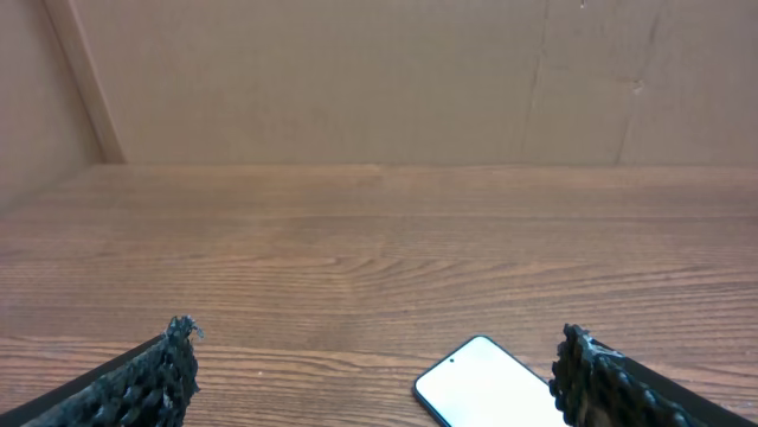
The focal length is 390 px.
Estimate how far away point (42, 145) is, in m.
0.587
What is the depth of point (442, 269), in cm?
38.7
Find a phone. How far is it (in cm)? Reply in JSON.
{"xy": [477, 390], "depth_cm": 26.1}
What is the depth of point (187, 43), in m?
0.563
